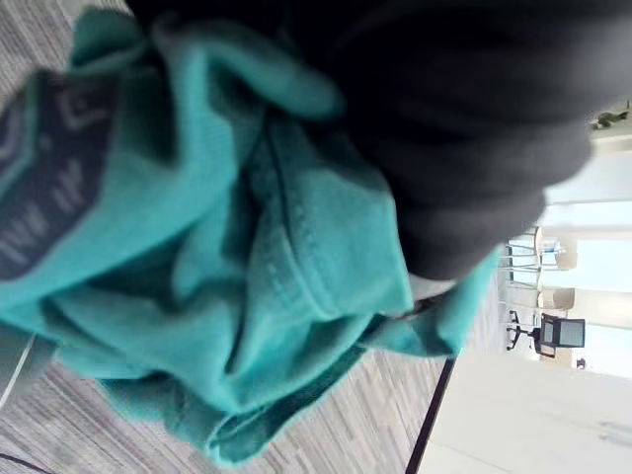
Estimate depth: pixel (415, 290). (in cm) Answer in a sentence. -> Seen from the camera, pixel (415, 290) lies at a depth of 7.9 cm.
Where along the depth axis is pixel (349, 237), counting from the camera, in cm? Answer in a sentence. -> The z-distance from the camera to pixel (349, 237) is 6.5 cm.
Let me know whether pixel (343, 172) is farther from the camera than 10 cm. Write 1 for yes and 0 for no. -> 0
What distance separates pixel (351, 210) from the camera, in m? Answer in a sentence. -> The z-distance from the camera to pixel (351, 210) is 0.064 m.
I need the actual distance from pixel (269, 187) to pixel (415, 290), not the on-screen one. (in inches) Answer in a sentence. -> A straight line from pixel (269, 187) to pixel (415, 290) would be 1.8 in long.
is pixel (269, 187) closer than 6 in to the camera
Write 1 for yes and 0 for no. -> 1
